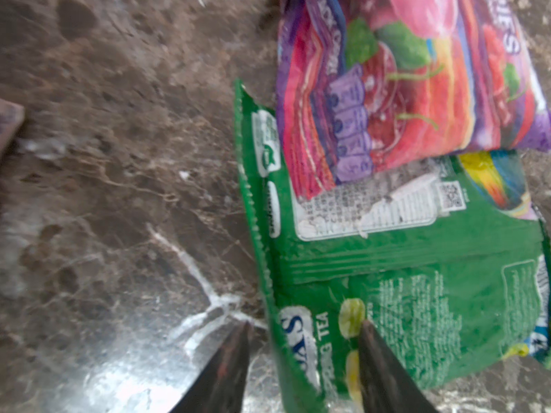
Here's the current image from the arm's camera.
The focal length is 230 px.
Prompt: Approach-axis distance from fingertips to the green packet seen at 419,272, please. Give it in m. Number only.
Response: 0.008

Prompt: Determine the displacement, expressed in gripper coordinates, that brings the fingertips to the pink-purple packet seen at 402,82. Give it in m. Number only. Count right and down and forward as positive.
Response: [0.033, -0.087, 0.021]

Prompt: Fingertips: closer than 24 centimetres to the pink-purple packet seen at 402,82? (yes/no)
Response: Yes

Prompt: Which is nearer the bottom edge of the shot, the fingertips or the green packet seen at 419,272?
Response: The fingertips

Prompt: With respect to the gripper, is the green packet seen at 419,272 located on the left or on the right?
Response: right

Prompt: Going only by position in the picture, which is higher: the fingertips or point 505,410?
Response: The fingertips

